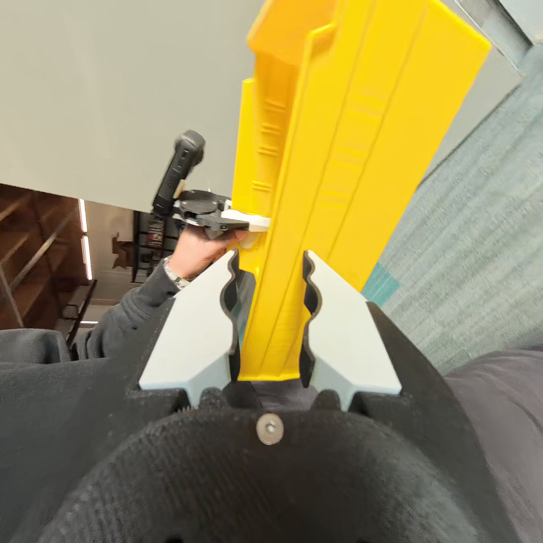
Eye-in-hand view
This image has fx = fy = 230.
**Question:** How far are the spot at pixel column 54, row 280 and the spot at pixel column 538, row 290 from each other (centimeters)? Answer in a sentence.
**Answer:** The actual distance between the spot at pixel column 54, row 280 and the spot at pixel column 538, row 290 is close to 697.5 cm.

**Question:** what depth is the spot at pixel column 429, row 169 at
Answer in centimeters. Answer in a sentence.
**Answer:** The camera is separated from the spot at pixel column 429, row 169 by 99.6 cm.

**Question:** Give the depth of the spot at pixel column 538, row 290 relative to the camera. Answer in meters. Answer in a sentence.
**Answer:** The distance between the lens and the spot at pixel column 538, row 290 is 0.686 m.

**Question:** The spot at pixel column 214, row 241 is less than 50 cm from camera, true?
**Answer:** yes

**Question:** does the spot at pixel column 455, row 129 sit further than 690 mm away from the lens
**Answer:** yes

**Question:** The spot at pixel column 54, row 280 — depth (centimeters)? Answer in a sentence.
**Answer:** The spot at pixel column 54, row 280 appears at a camera distance of 494.5 cm.

